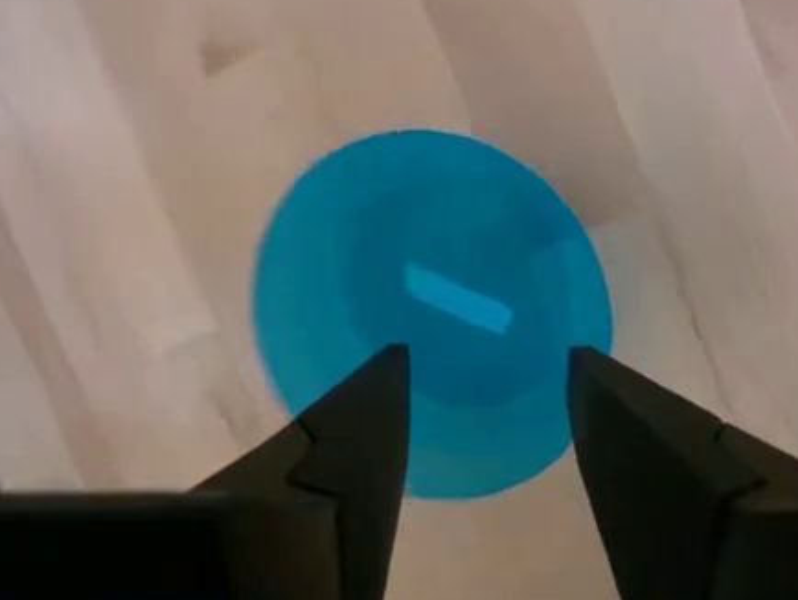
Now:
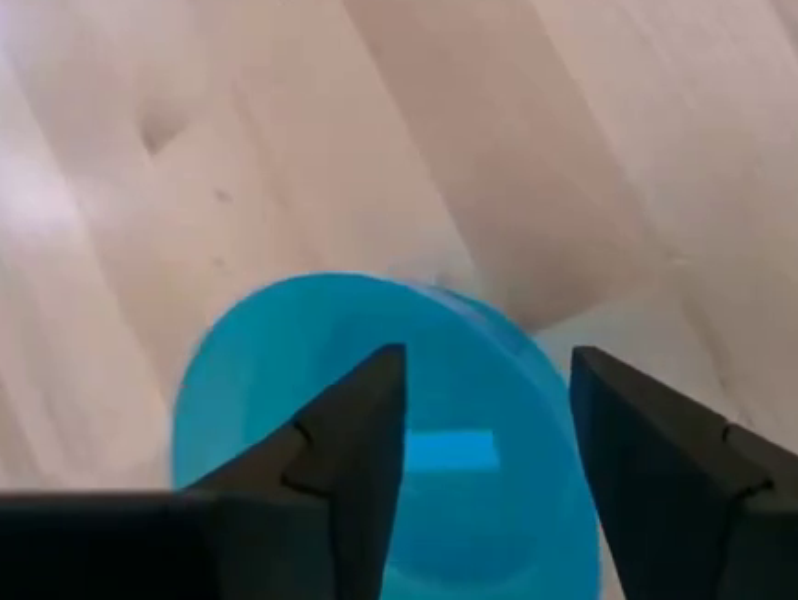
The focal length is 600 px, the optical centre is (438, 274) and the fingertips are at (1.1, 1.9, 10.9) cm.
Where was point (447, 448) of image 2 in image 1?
[472, 307]
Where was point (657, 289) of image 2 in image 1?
[640, 218]
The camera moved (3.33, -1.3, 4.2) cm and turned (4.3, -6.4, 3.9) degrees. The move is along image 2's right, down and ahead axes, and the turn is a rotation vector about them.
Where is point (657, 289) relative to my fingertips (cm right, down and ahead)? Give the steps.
Same point in image 1: (640, 218)
Lens distortion: small
With the camera's turn undone = (640, 218) rotated by (-4.3, 6.4, -3.9) degrees = (714, 245)
Disparity in x = 714 − 657 = 57 px
Pixels from centre = 714 − 438 = 276 px
Depth = (focal length × move right − pixels from centre × move ahead) / disparity = (600 × 3.33 − 276 × 4.2) / 57 = (1998 − 1159.2) / 57 = 838.8 / 57 = 14.7 cm
Right of the camera = (x − centre x) × depth / focal length = (657 − 438) × 14.7 / 600 = 5.4 cm
Down from the camera = (y − centre y) × depth / focal length = (289 − 274) × 14.7 / 600 = 0.4 cm
Offset = (right, down, depth) − fingertips = (5.4, 0.4, 14.7) − (1.1, 1.9, 10.9) = (4.3, -1.5, 3.8) cm
Between the fingers? no
